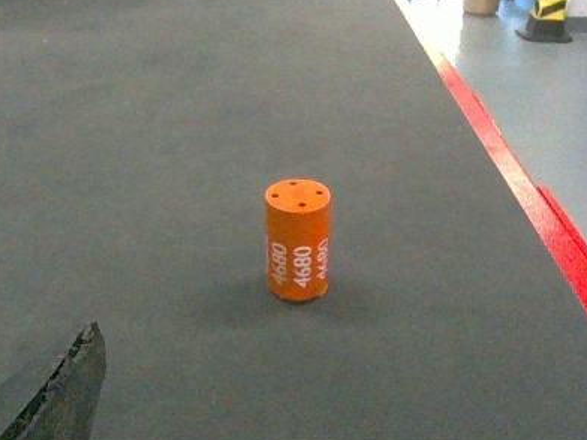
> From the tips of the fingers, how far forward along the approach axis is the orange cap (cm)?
27.7cm
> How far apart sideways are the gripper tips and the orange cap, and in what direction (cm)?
left: 0.7cm
